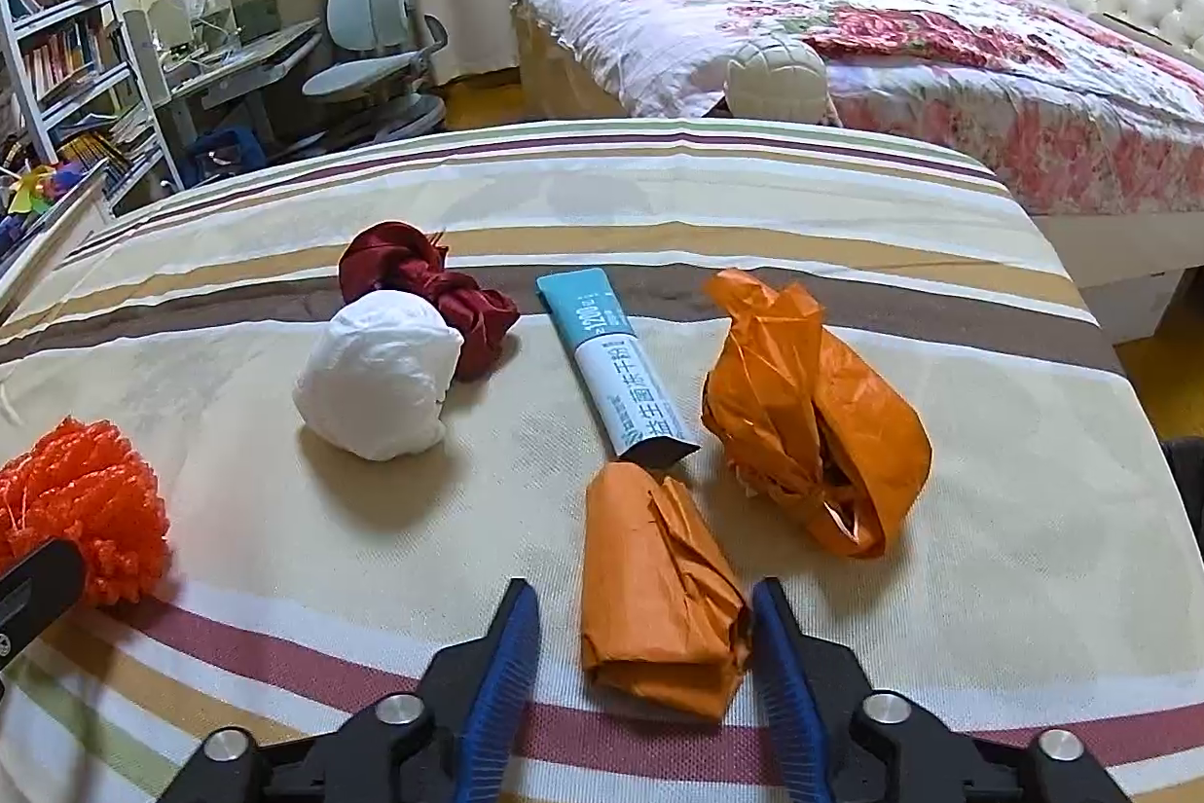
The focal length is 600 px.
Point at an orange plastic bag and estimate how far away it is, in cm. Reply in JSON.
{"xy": [815, 431], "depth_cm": 11.8}
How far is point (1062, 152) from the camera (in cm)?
59.8
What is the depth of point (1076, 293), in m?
0.204
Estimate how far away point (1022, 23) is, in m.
0.752
